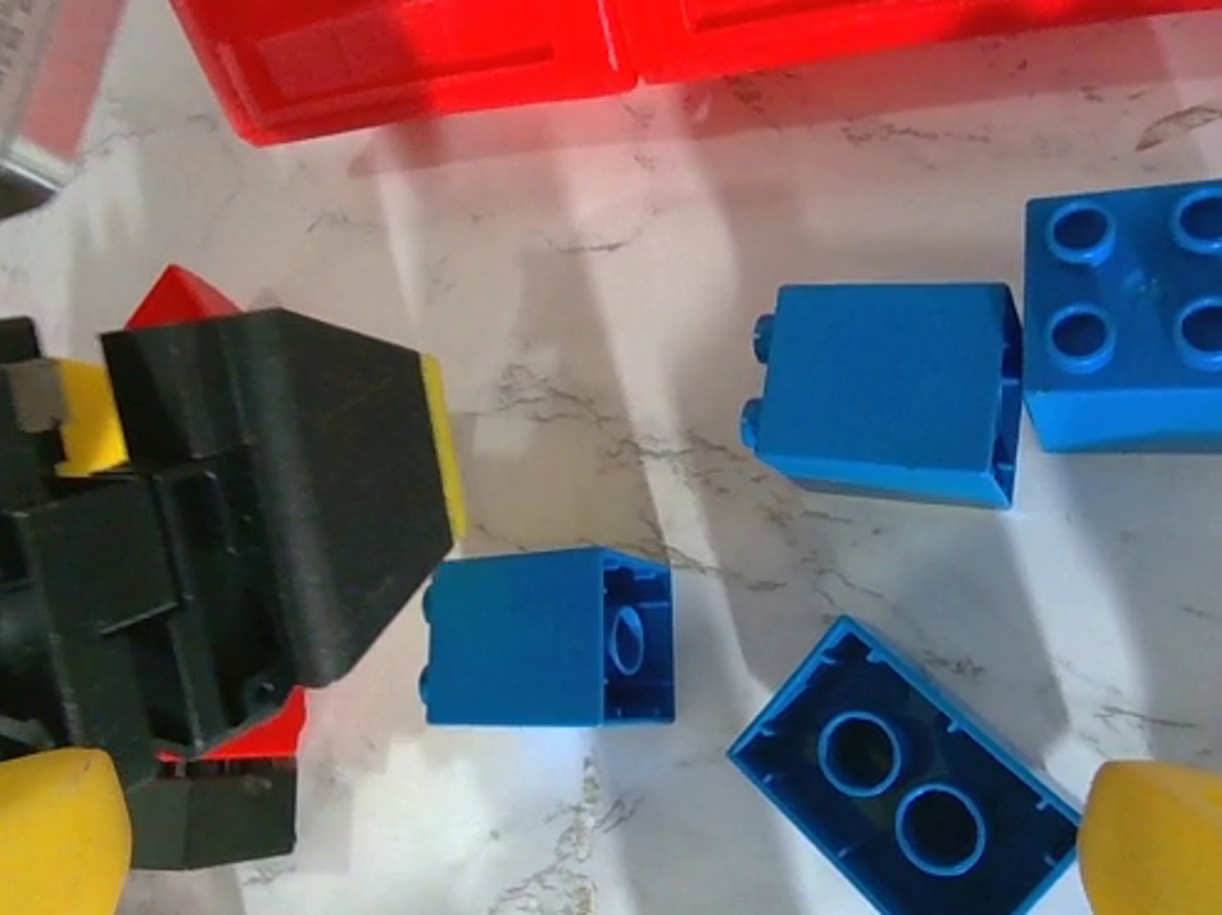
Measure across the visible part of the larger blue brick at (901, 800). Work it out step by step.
Physical size ≈ 3.1 cm
Edge pixels: (840, 869), (970, 723)
Size in the image = √((970 − 840)² + (869 − 723)²) = 195 px
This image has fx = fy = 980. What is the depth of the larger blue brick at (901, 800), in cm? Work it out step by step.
Distance = focal length × physical size / size in the image = 980 × 3.1 / 195 = 15.6 cm
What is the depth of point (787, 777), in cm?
16.2
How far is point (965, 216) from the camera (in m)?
0.191
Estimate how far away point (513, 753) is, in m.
0.210
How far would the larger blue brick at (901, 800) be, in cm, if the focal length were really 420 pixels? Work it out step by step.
Distance = focal length × physical size / size in the image = 420 × 3.1 / 195 = 6.7 cm
